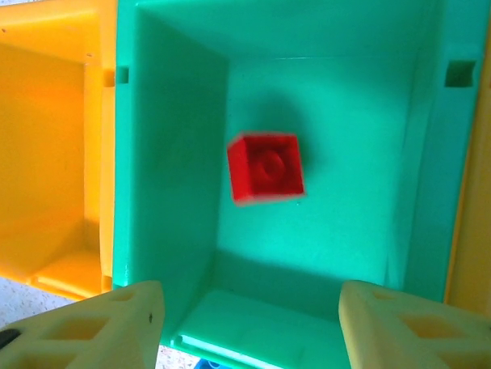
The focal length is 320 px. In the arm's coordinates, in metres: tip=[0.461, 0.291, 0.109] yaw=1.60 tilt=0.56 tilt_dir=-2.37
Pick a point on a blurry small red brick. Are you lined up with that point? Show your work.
Blurry small red brick: at (266, 167)
Where the gripper would land: (313, 230)
Offset right in the picture ~ -0.014 m
Offset up in the picture ~ 0.036 m
Picture right, in the arm's axes = (cos(yaw), sin(yaw)) = (cos(1.60), sin(1.60)) = (-0.029, 1.000)
Picture up, in the arm's axes = (-sin(yaw), cos(yaw)) = (-1.000, -0.029)
Move = offset right * picture right + offset up * picture up = -0.014 * (-0.029, 1.000) + 0.036 * (-1.000, -0.029) = (-0.036, -0.015) m
Goal = tip + move = (0.461, 0.291) + (-0.036, -0.015) = (0.425, 0.276) m
Distance to move = sqrt((-0.036)**2 + (-0.015)**2) = 0.039 m
Lined up (within 0.02 m)? 0.039 >= 0.02, so no
